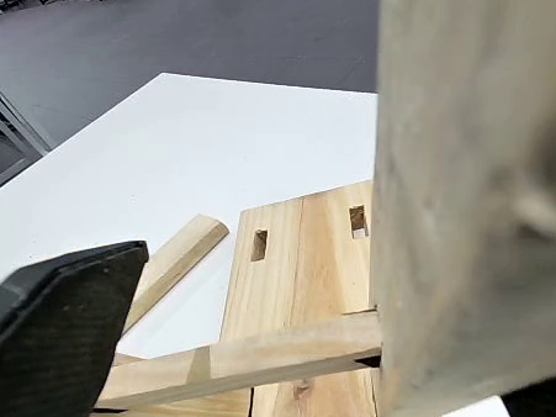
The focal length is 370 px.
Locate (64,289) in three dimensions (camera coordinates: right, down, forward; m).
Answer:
(-0.034, 0.013, 0.063)

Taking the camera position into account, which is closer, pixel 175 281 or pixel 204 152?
pixel 175 281

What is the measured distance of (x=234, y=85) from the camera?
622 millimetres

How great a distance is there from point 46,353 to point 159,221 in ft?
1.26

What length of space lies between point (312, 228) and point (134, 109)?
52.5cm

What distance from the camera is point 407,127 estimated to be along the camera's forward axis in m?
0.06

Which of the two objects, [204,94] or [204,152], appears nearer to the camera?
[204,152]

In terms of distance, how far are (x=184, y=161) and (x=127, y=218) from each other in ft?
0.35

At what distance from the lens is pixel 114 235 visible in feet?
1.44

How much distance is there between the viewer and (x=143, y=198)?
1.560 feet

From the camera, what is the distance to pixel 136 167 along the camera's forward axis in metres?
0.54

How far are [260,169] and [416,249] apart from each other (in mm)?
379

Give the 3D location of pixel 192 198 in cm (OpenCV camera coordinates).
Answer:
(-9.7, -1.2, 43.9)

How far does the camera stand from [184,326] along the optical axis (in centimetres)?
30.5

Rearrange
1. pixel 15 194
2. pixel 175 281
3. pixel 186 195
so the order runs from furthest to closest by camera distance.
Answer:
pixel 15 194 > pixel 186 195 > pixel 175 281

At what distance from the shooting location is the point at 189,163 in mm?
498

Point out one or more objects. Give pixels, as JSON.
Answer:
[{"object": "crossbar", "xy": [245, 358]}]

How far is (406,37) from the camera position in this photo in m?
0.06
